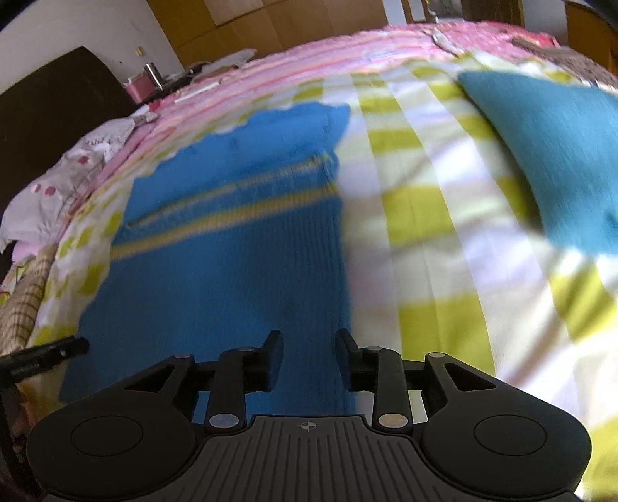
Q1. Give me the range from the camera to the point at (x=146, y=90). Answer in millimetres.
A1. 1247 millimetres

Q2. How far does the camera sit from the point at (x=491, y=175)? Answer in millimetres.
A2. 218 millimetres

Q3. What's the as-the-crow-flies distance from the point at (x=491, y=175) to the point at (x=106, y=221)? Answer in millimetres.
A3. 575 millimetres

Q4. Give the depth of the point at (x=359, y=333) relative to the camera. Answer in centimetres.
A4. 17.9 centimetres

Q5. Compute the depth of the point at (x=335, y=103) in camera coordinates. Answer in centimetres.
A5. 38.3 centimetres

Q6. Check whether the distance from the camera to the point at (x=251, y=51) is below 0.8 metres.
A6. Nope

